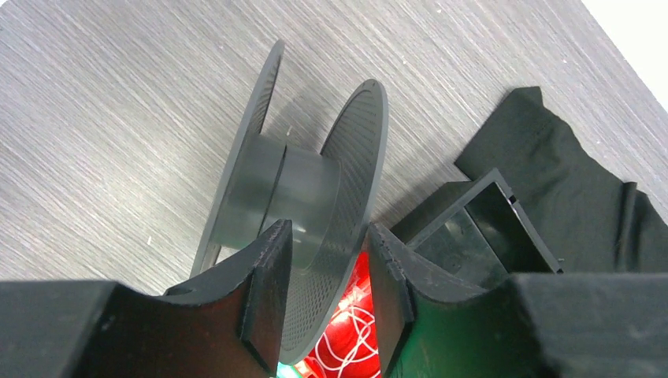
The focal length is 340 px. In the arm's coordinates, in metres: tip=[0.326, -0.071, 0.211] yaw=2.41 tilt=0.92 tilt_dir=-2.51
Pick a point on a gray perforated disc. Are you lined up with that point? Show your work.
Gray perforated disc: pixel (330, 264)
Where the gripper would land if lowered straight down: (306, 223)
Offset right in the picture ≈ 0.008 m
Offset up in the picture ≈ -0.020 m
Picture right, in the arm's axes = (cos(yaw), sin(yaw)) = (cos(2.41), sin(2.41)) = (-0.744, 0.668)
Picture up, in the arm's axes = (-sin(yaw), cos(yaw)) = (-0.668, -0.744)
Move = offset right * picture right + offset up * picture up = 0.008 * (-0.744, 0.668) + (-0.020) * (-0.668, -0.744) = (0.007, 0.020) m
Target = tip + move = (0.326, -0.071) + (0.007, 0.020) = (0.333, -0.051) m
Distance to move = sqrt(0.007^2 + 0.020^2) = 0.021 m
Lined up (within 0.02 m)? 0.021 >= 0.02, so no
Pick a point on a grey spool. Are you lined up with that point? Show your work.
Grey spool: pixel (288, 183)
Where the gripper would land if lowered straight down: (306, 223)
Offset right in the picture ≈ -0.010 m
Offset up in the picture ≈ 0.023 m
Picture right, in the arm's axes = (cos(yaw), sin(yaw)) = (cos(2.41), sin(2.41)) = (-0.744, 0.668)
Picture up, in the arm's axes = (-sin(yaw), cos(yaw)) = (-0.668, -0.744)
Move = offset right * picture right + offset up * picture up = -0.010 * (-0.744, 0.668) + 0.023 * (-0.668, -0.744) = (-0.008, -0.024) m
Target = tip + move = (0.326, -0.071) + (-0.008, -0.024) = (0.318, -0.095) m
Distance to move = sqrt((-0.008)^2 + (-0.024)^2) = 0.025 m
Lined up (within 0.02 m)? 0.025 >= 0.02, so no
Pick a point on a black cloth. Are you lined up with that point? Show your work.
Black cloth: pixel (595, 218)
Where the gripper would land if lowered straight down: (306, 223)
Offset right in the picture ≈ 0.376 m
Offset up in the picture ≈ -0.010 m
Picture right, in the arm's axes = (cos(yaw), sin(yaw)) = (cos(2.41), sin(2.41)) = (-0.744, 0.668)
Picture up, in the arm's axes = (-sin(yaw), cos(yaw)) = (-0.668, -0.744)
Move = offset right * picture right + offset up * picture up = 0.376 * (-0.744, 0.668) + (-0.010) * (-0.668, -0.744) = (-0.273, 0.259) m
Target = tip + move = (0.326, -0.071) + (-0.273, 0.259) = (0.053, 0.188) m
Distance to move = sqrt((-0.273)^2 + 0.259^2) = 0.376 m
Lined up (within 0.02 m)? 0.376 >= 0.02, so no
